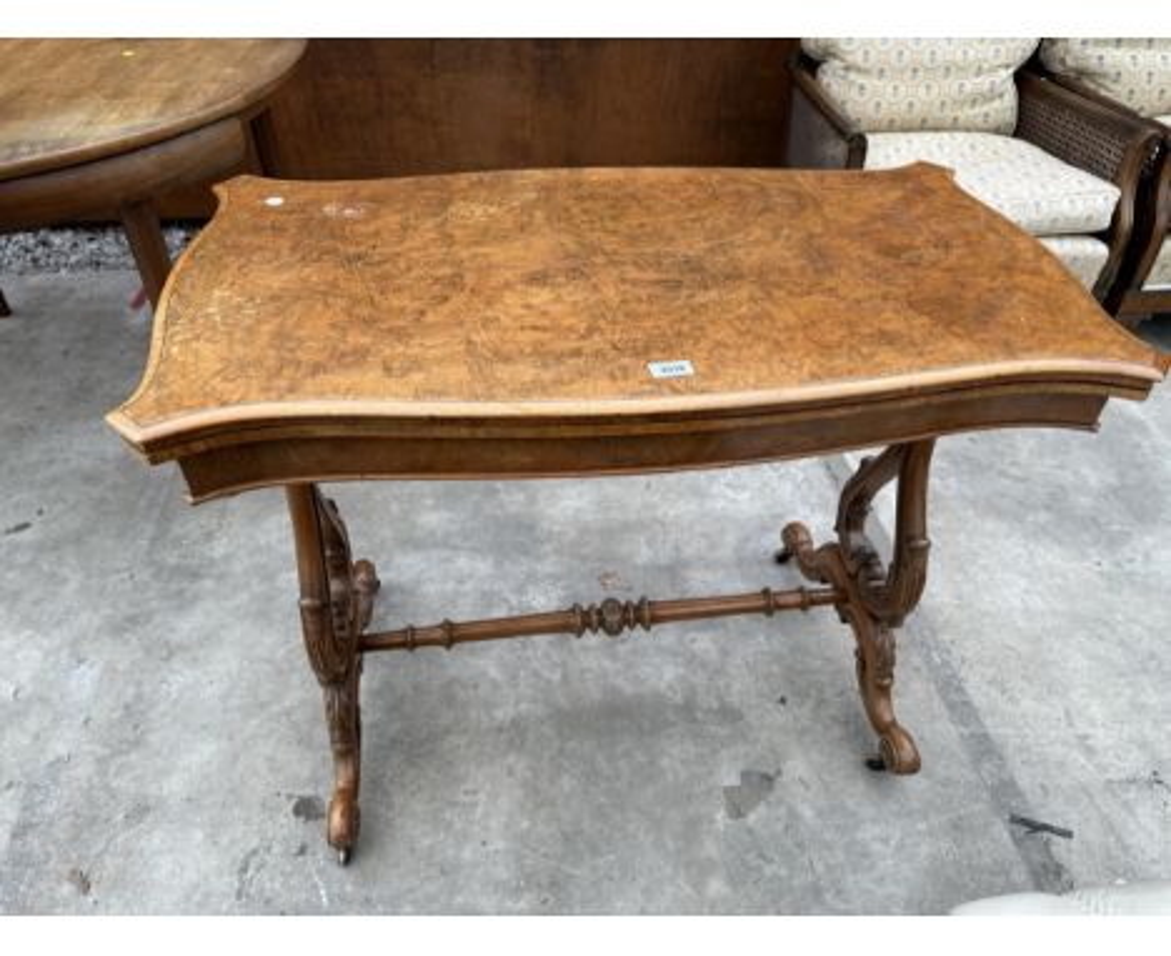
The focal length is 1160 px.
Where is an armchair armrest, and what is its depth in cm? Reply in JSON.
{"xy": [1092, 153], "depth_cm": 225.6}
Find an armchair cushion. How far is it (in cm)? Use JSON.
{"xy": [1007, 178], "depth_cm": 221.2}
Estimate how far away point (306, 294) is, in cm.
127.8
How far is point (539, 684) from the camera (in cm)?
167.3
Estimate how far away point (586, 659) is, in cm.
171.0
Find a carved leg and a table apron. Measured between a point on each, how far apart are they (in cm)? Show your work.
Carved leg: pixel (336, 641), depth ~ 146.9 cm
Table apron: pixel (614, 451), depth ~ 119.5 cm
Offset across the image ~ 41.9 cm
Depth offset = 146.9 - 119.5 = 27.4 cm
Straight-line distance = sqrt(offset across the image**2 + depth offset**2) = sqrt(41.9**2 + 27.4**2) = 50.1 cm
